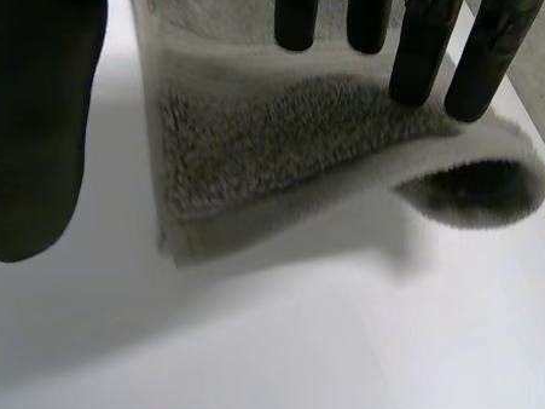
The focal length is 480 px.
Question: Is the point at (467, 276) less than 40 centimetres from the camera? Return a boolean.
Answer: true

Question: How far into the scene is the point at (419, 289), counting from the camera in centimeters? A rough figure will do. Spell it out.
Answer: twenty-three centimetres

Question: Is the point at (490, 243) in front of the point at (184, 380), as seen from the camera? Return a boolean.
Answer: false

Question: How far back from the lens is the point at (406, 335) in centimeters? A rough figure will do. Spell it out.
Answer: twenty-one centimetres

